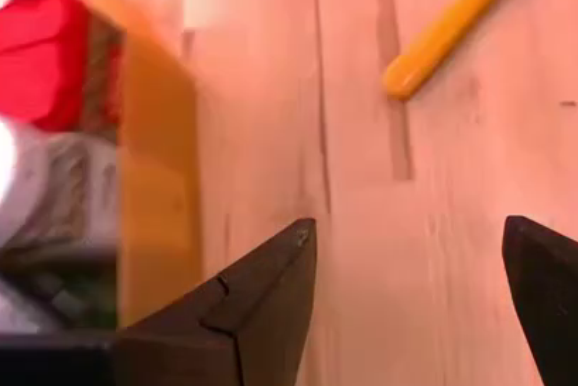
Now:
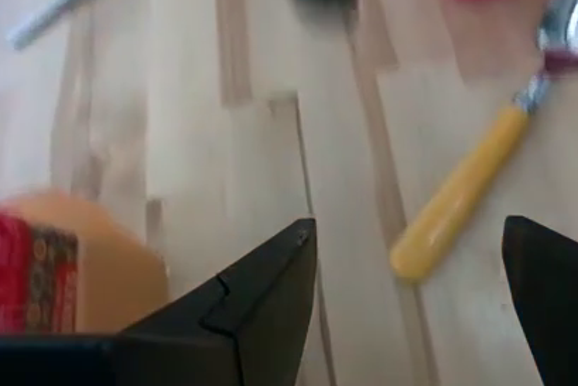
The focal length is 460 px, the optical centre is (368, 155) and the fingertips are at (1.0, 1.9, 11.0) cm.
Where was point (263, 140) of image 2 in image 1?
out of view
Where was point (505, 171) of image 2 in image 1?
[493, 8]
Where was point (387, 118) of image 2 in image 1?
out of view
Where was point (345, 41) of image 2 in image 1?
out of view
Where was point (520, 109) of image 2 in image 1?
out of view
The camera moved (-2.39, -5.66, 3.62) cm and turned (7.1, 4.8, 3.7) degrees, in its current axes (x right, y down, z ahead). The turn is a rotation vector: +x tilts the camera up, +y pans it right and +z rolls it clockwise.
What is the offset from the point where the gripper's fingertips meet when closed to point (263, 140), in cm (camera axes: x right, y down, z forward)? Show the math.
In image 1: out of view, so can't triangulate
Estimated depth ≈ 24.3 cm
Right of the camera = (x - centre x) · depth / focal length = (263 - 368) · 24.3 / 460 = -5.5 cm
Down from the camera = (y - centre y) · depth / focal length = (140 - 155) · 24.3 / 460 = -0.8 cm
Offset = (right, down, depth) - fingertips = (-5.5, -0.8, 24.3) - (1.0, 1.9, 11.0) = (-6.5, -2.7, 13.3) cm
Would the fingertips close on that exact spot? no
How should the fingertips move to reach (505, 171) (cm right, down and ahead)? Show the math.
In image 1: (493, 8)
Lens distortion: small
Corrected for the turn = (493, 8) rotated by (-7.1, -4.8, -3.7) degrees = (442, 65)
Disparity in y = 65 - 171 = -106 px
Pixels from centre = 65 - 155 = -90 px
Depth = (focal length · move down - pixels from centre · move ahead) / disparity = (460 · (-5.66) - (-90) · 3.62) / (-106) = (-2603.6 - (-325.8)) / (-106) = -2277.8 / (-106) = 21.5 cm
Right of the camera = (x - centre x) · depth / focal length = (505 - 368) · 21.5 / 460 = 6.4 cm
Down from the camera = (y - centre y) · depth / focal length = (171 - 155) · 21.5 / 460 = 0.7 cm
Offset = (right, down, depth) - fingertips = (6.4, 0.7, 21.5) - (1.0, 1.9, 11.0) = (5.4, -1.2, 10.5) cm
Would the fingertips close on that exact spot? no
